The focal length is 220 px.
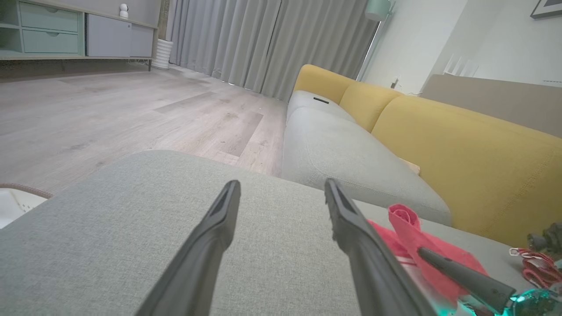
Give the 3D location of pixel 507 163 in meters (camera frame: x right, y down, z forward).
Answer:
(0.719, -0.013, 0.647)

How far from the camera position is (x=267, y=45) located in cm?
335.9

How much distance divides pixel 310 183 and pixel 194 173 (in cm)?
38.3

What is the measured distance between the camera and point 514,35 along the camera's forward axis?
130.3 cm

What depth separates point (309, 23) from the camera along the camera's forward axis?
10.549ft

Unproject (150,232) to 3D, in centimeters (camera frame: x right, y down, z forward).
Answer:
(-15.0, 7.5, 24.4)

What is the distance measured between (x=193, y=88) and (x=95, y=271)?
261.8 centimetres

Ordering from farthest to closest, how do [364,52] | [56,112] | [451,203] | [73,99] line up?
[364,52], [73,99], [56,112], [451,203]

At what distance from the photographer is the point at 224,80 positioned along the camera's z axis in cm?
359.3

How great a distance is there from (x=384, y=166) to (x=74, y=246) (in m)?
0.84

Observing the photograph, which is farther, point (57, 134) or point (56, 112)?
point (56, 112)

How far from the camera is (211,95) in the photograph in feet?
8.05

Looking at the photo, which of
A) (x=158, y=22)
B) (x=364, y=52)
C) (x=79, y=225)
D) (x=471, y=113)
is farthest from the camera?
(x=364, y=52)

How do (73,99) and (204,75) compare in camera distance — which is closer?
(73,99)

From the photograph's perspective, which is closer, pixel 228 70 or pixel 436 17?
pixel 436 17

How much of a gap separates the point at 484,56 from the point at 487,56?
20 mm

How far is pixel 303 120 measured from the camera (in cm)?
122.7

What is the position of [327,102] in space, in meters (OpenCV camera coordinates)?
(0.457, -0.640, 2.087)

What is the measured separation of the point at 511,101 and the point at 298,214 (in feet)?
4.37

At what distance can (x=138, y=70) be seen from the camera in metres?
2.42

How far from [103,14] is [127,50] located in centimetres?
43.1

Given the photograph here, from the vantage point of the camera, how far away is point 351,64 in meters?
3.42

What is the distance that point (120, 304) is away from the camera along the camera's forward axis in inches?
6.84
